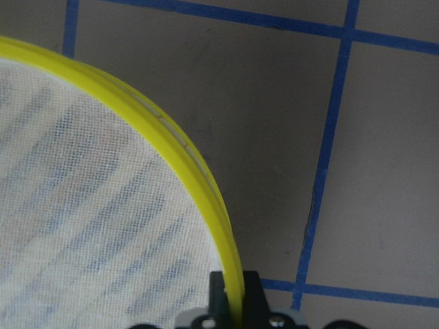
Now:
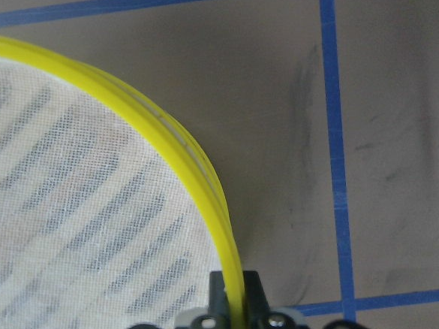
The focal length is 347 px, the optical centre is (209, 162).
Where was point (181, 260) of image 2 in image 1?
moved
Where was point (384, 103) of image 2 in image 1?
hidden
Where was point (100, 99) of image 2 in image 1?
moved
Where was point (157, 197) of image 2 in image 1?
moved
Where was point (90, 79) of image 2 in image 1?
moved
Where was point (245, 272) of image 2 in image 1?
on the gripper
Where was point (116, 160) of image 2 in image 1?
moved
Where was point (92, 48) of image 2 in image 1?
out of view
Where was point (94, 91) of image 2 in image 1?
moved
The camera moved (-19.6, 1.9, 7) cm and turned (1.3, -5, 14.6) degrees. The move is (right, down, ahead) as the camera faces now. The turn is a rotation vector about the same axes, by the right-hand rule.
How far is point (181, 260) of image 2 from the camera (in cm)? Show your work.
In image 1: it moved, so can't triangulate
Depth by eye ~ 16.7 cm
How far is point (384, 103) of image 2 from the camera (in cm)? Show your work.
In image 1: hidden, so can't triangulate
Depth by eye ~ 24.0 cm
